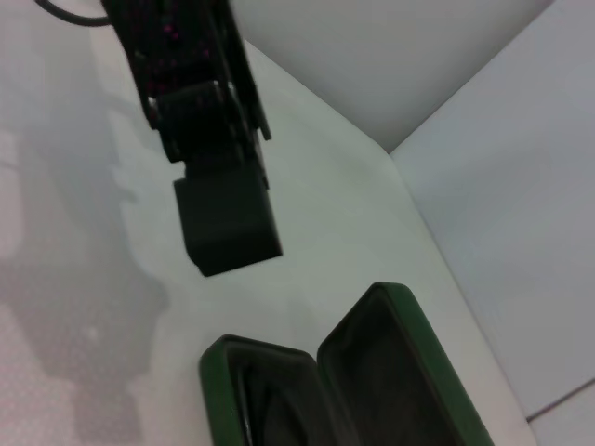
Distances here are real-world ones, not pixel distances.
Q: How far does the spot at pixel (389, 43) sit from the spot at pixel (67, 313)?
A: 0.520 m
Q: If you measured from the camera, would the spot at pixel (389, 43) or the spot at pixel (265, 295) be closer?
A: The spot at pixel (265, 295)
Q: Depth-wise, the spot at pixel (102, 129) or the spot at pixel (404, 86): which comes first?
A: The spot at pixel (102, 129)
